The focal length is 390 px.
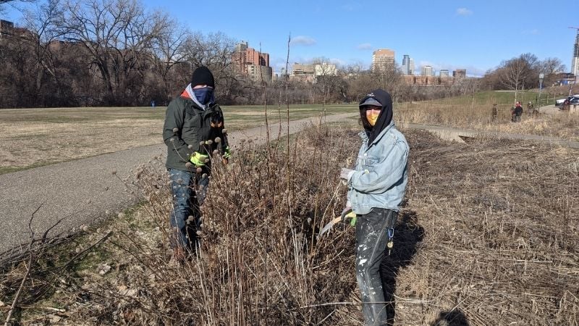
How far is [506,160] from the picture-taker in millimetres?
8320

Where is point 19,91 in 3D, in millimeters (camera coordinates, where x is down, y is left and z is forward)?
(-7460, 28213, 40750)

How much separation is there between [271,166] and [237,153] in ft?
1.71

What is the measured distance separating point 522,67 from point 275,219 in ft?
168

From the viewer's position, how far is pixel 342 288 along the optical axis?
3.23 metres

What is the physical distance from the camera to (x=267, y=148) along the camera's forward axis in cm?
357

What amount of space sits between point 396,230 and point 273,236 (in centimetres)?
214

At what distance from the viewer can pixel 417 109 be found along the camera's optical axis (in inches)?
740

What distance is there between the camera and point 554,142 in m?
10.2

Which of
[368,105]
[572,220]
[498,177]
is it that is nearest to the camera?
[368,105]

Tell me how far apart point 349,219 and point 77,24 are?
5593cm

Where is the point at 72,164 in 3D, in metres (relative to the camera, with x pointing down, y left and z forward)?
(0.04, 4.50, 8.08)

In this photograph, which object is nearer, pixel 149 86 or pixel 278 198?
pixel 278 198

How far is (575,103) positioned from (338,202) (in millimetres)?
31247

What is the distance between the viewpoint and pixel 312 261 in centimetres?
316

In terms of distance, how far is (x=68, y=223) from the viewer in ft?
15.0

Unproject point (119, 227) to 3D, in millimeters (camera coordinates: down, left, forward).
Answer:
(740, 1960, 4496)

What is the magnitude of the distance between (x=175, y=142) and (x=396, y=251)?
2.49 metres

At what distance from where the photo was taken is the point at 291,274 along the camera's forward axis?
2.82 m

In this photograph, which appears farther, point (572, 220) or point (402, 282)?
point (572, 220)

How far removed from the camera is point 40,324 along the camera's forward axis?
9.02ft

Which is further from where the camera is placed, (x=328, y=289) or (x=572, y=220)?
(x=572, y=220)

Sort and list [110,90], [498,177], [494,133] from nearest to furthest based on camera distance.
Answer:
[498,177] < [494,133] < [110,90]
